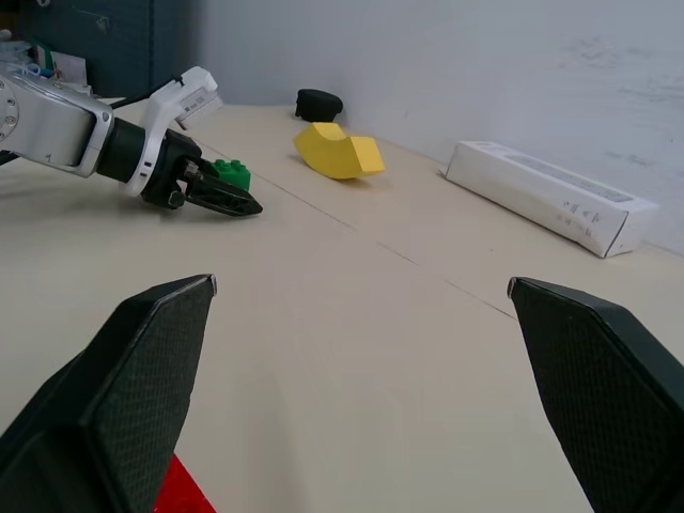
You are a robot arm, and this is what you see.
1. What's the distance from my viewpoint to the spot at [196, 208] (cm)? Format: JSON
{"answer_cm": 38.1}
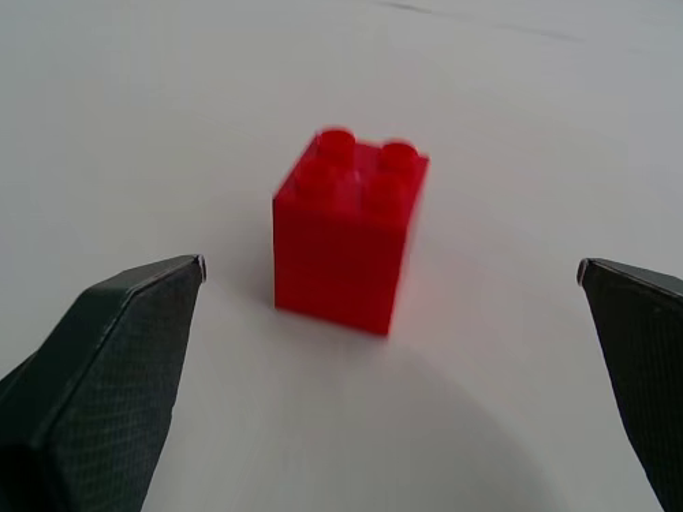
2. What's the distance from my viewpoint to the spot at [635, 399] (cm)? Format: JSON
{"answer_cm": 8.0}
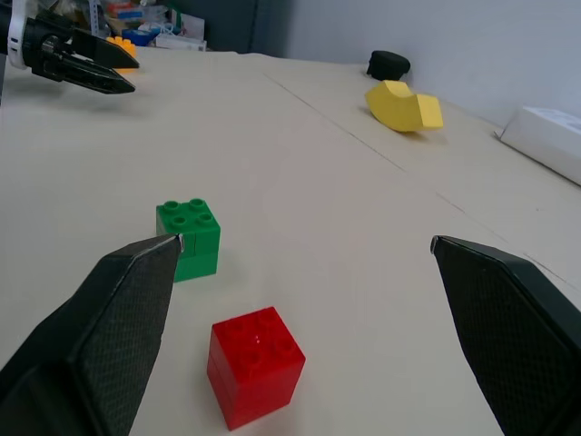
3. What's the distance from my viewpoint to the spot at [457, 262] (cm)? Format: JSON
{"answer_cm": 8.9}
